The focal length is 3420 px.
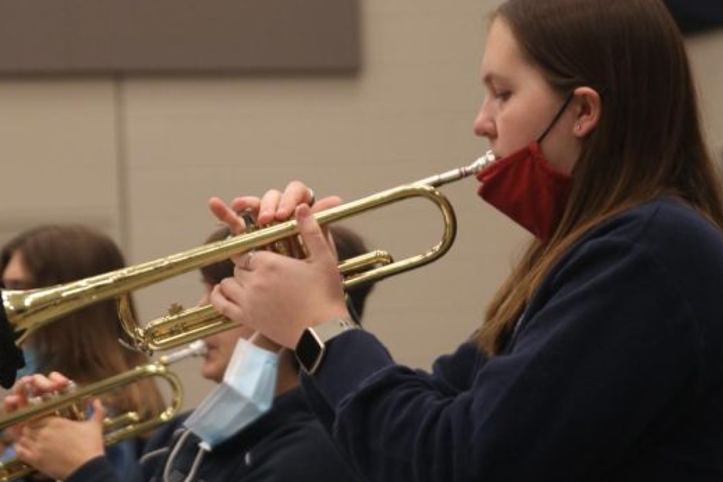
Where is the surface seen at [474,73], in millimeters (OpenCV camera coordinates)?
(512, -762, 15500)

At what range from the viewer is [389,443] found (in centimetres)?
330

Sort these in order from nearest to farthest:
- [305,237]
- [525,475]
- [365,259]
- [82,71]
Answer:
1. [525,475]
2. [305,237]
3. [365,259]
4. [82,71]

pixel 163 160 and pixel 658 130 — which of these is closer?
pixel 658 130

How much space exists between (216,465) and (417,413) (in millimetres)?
1830

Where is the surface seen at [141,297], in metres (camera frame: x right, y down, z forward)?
(-0.89, 0.23, 13.87)

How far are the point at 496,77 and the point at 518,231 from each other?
1185cm

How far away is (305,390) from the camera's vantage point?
3.56 m

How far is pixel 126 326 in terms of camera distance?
445cm

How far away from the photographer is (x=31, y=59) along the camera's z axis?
1451 centimetres

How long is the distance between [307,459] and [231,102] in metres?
10.2

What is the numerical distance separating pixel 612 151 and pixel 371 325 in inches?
443

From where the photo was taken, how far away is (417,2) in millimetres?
15517

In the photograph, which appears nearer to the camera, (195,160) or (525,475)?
(525,475)

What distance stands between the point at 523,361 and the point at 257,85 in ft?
39.1

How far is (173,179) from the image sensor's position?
14903 mm

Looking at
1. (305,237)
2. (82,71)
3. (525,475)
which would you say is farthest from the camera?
(82,71)

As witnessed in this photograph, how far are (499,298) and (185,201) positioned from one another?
37.1 feet

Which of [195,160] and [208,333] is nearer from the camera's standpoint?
[208,333]

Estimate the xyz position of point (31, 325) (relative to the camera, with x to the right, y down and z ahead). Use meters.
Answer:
(-0.42, 0.11, 4.34)

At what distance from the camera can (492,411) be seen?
3.19 metres

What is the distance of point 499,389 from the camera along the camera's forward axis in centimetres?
321

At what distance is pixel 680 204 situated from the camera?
338cm
